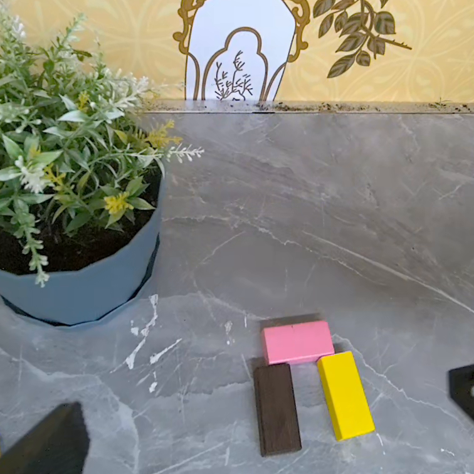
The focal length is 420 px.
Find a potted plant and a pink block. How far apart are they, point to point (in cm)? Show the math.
Potted plant: at (26, 163), depth ≈ 20.5 cm
Pink block: at (297, 344), depth ≈ 36.4 cm
Offset across the image ≈ 19.6 cm
Depth offset = 36.4 - 20.5 = 15.9 cm
Total distance = √(offset across the image² + depth offset²) = √(19.6² + 15.9²) = 25.2 cm
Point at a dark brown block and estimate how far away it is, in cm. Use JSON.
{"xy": [272, 378], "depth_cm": 34.3}
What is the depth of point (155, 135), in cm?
27.5
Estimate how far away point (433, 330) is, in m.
0.42
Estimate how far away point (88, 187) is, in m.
0.24
